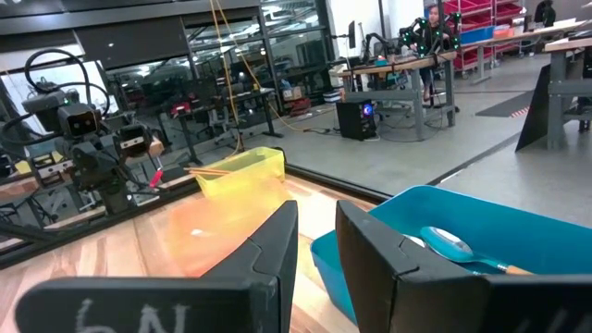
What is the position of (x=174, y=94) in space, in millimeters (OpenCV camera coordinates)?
(-1751, -1015, 4374)

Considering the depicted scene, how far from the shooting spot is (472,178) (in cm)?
227.1

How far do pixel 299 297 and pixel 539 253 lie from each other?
24.5 cm

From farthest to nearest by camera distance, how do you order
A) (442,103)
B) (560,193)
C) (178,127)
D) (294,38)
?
1. (294,38)
2. (178,127)
3. (442,103)
4. (560,193)

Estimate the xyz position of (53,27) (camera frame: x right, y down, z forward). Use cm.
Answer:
(-294.4, -167.3, 363.3)

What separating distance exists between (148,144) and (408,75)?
3.54 m

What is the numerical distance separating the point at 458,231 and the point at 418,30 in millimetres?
3539

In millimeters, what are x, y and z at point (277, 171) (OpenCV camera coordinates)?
(-38, 15, 653)

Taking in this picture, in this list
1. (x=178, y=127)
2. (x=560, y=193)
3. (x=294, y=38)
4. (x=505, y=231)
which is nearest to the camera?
(x=505, y=231)

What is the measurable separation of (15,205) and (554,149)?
362.7cm

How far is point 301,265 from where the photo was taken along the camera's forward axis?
0.40 meters

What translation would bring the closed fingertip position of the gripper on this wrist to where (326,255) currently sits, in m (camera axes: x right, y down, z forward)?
(0.024, 0.080, 0.214)

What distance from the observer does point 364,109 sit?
12.133 ft

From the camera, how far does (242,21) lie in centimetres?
478.9

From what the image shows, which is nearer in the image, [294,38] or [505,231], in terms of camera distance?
[505,231]

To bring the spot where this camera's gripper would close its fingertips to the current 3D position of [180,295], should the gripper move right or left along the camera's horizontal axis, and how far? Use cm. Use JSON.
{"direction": "left", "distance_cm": 2.4}

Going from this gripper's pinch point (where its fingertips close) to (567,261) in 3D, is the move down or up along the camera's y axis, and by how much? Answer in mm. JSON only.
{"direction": "down", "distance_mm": 68}

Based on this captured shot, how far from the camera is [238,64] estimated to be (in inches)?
190.28

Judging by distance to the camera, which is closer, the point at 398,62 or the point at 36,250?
the point at 36,250

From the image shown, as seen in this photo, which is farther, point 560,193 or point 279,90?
point 279,90

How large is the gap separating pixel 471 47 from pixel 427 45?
237.5 centimetres

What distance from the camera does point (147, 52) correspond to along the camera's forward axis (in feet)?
13.58

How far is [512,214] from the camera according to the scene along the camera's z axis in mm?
296

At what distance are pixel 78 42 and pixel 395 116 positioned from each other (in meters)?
4.16

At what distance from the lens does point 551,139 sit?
2398 mm

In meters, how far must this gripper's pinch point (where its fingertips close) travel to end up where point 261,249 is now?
0.04

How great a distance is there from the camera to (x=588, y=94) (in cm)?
209.0
